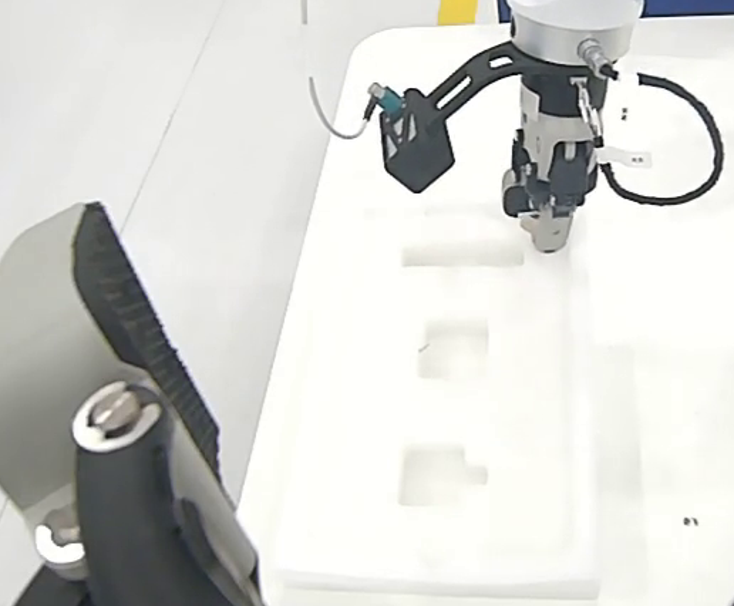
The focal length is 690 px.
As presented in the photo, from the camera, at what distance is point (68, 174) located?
5.495 ft

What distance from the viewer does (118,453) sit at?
0.285 ft

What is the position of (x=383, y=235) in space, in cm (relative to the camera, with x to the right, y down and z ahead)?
(1.4, -5.6, 57.4)

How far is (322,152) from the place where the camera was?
1537mm

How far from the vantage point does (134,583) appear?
7.9cm

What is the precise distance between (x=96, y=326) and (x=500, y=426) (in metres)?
0.394

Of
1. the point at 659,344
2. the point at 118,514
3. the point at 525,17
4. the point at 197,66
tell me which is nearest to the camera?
the point at 118,514

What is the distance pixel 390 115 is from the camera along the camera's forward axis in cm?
42.3

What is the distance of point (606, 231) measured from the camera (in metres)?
0.560

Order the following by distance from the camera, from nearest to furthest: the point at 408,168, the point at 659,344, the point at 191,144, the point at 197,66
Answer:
the point at 408,168, the point at 659,344, the point at 191,144, the point at 197,66

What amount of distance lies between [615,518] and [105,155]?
1534 millimetres

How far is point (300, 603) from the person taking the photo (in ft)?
1.503

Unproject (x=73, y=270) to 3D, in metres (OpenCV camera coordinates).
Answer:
(-0.041, -0.005, 0.104)

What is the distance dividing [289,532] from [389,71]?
0.482 metres

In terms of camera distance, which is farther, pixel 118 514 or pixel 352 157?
pixel 352 157

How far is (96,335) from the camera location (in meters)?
0.099

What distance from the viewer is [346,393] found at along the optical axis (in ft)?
1.664

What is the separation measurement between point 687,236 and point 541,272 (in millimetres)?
139

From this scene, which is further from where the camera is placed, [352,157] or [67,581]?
[352,157]

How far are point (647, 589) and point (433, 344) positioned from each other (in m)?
0.217

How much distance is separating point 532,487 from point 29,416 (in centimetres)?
38.3

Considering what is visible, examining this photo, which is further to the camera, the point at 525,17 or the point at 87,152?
the point at 87,152

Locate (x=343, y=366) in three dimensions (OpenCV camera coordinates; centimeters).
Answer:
(-1.6, 4.6, 51.8)
